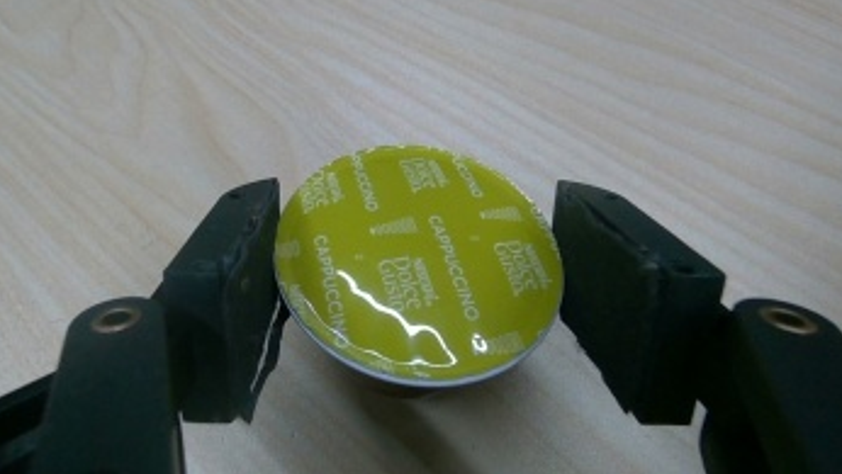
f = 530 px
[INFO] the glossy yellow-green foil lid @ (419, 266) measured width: 4 cm
